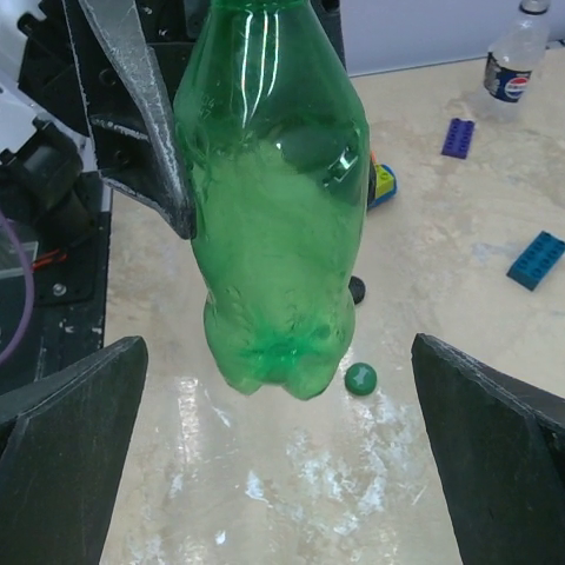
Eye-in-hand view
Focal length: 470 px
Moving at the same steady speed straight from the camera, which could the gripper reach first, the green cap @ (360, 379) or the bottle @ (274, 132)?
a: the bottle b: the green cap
a

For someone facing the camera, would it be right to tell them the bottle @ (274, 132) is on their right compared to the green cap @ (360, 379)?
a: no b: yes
b

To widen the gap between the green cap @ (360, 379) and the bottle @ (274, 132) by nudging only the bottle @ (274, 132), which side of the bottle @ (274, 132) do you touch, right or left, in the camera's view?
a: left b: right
b

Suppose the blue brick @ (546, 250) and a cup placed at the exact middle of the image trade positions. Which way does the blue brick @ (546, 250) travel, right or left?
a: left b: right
a

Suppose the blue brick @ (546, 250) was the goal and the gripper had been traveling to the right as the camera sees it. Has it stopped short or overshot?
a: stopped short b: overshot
a

